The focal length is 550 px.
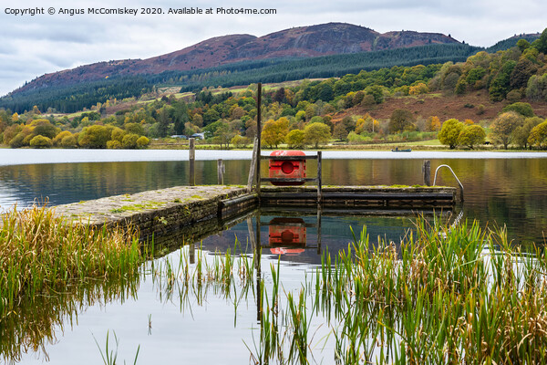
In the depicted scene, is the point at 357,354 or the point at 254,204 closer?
the point at 357,354

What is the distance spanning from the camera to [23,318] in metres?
6.03

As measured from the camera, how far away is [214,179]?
109 feet

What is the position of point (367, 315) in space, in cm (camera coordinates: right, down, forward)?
(101, 142, 587)

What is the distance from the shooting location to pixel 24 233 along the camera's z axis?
22.2 ft

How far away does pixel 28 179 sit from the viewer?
33.1 meters

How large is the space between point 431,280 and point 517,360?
6.04 ft

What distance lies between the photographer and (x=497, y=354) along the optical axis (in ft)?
13.8

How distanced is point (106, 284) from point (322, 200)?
45.0 ft

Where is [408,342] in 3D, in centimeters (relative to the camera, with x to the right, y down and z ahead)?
(108, 128, 438)

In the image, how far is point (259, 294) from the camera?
7.55 m

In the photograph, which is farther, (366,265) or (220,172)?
(220,172)

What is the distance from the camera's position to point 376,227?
50.1 feet

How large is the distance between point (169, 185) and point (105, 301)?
2190 cm

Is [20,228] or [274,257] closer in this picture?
[20,228]

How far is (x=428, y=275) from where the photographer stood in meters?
6.62

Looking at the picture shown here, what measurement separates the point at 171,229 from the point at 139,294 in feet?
20.4

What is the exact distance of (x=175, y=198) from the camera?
1507cm

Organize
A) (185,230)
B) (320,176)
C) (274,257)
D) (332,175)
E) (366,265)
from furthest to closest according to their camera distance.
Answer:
(332,175)
(320,176)
(185,230)
(274,257)
(366,265)

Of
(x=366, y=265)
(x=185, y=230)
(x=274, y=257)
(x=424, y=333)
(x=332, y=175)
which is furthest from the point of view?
(x=332, y=175)

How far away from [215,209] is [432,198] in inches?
320

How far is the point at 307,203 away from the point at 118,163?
128ft

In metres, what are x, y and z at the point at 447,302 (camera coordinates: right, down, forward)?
(1.76, 1.22, 5.55)
